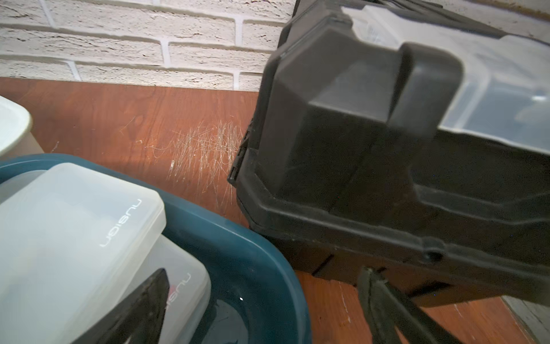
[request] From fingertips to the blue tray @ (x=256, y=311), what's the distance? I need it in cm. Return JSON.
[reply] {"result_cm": 7.1}
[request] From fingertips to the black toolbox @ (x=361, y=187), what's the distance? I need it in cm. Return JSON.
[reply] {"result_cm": 6.1}
